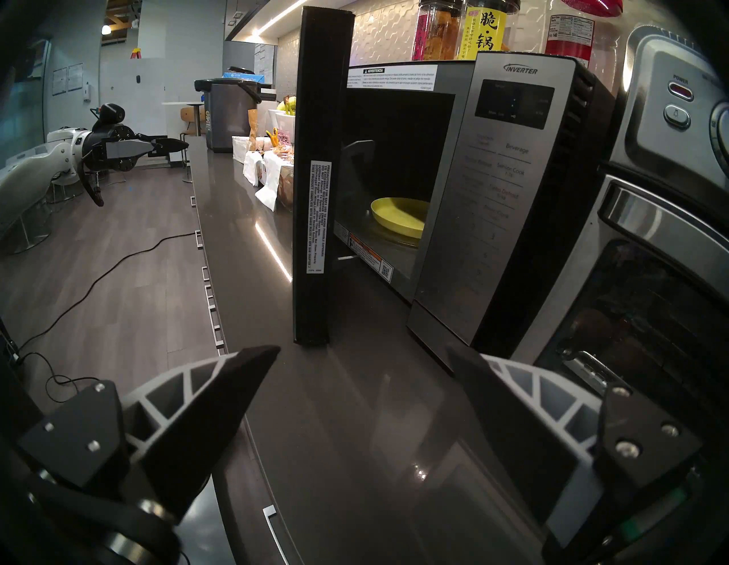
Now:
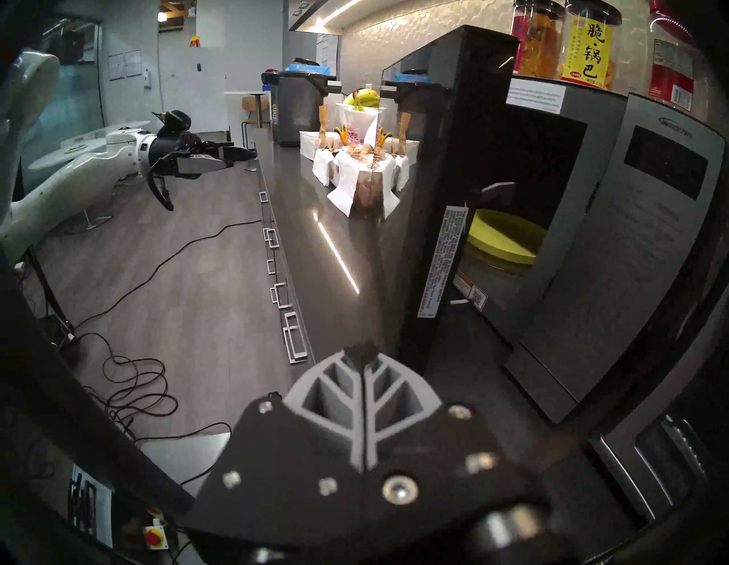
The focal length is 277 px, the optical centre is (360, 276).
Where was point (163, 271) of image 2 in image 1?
[99, 287]
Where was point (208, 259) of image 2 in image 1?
[145, 272]
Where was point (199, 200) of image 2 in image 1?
[135, 213]
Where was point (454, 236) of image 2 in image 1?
[324, 190]
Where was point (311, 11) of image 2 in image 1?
[245, 21]
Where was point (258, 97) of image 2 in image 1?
[196, 108]
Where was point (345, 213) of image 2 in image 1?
[271, 208]
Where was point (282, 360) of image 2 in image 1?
hidden
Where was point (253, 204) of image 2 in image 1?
[191, 215]
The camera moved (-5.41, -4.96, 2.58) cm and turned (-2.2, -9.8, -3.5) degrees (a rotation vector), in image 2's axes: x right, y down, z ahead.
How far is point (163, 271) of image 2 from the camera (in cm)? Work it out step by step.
In image 1: (99, 287)
Lens distortion: too large to triangulate
Depth ≈ 180.8 cm
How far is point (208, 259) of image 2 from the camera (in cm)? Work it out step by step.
In image 1: (145, 272)
Lens distortion: too large to triangulate
Depth ≈ 197.2 cm
